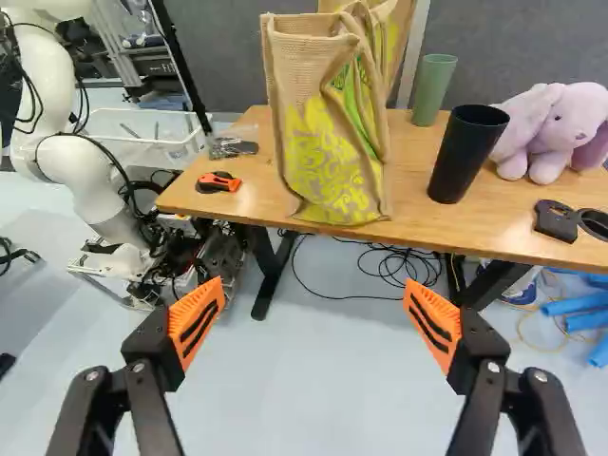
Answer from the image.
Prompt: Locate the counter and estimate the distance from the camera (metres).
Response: [418, 217], 0.448 metres

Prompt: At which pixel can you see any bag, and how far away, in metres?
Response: [329, 142], 0.305 metres

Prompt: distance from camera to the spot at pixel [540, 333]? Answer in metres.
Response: 0.856

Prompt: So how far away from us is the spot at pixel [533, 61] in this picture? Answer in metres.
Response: 0.631

